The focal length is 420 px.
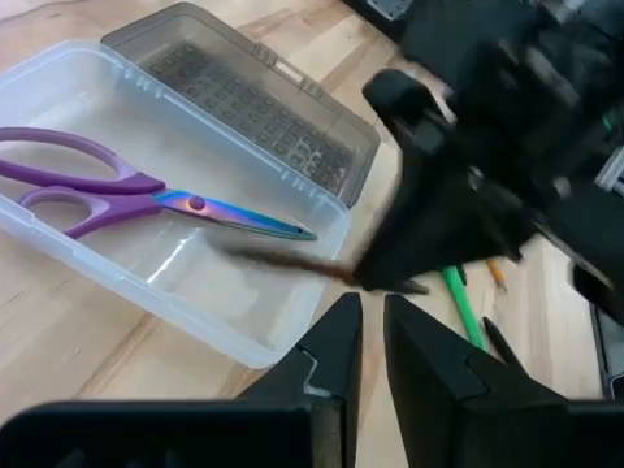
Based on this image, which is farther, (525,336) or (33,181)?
(525,336)

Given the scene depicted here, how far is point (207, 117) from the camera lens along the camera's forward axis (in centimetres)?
33.4

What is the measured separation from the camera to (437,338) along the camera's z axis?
7.7cm

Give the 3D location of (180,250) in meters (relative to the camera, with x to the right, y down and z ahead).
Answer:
(-0.081, 0.010, 0.266)

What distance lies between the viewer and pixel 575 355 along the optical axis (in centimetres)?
40.3

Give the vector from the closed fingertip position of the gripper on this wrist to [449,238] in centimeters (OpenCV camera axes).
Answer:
(4.8, -1.8, 8.4)

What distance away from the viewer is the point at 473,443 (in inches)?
2.04

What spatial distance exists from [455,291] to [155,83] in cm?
29.4

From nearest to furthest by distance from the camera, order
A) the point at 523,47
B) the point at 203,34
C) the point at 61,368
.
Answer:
1. the point at 523,47
2. the point at 61,368
3. the point at 203,34

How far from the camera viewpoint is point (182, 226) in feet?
0.907

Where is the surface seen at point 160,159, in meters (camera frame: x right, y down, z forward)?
(-0.104, -0.052, 0.298)

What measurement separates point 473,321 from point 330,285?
0.446 ft

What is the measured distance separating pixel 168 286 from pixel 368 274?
11.8 centimetres

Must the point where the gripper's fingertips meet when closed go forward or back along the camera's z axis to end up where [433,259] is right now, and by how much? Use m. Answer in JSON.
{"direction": "forward", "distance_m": 0.091}

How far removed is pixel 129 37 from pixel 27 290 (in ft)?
0.751

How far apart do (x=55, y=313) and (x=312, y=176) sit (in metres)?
0.211

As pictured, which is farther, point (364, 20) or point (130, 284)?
point (364, 20)

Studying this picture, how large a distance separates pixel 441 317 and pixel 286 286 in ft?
0.449

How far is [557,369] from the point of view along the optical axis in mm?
374

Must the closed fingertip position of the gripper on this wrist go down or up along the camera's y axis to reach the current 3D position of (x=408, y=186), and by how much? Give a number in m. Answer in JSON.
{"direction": "up", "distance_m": 0.044}

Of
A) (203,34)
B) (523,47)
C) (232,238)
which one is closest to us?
(523,47)

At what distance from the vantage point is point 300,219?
1.069 ft

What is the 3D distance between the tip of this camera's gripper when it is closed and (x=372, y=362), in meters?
0.189

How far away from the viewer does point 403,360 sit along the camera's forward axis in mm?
82

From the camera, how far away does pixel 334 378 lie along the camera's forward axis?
0.063 metres

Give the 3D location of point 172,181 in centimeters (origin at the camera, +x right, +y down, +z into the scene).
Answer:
(-9.4, -3.6, 29.1)

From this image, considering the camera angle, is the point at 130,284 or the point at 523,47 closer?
the point at 523,47
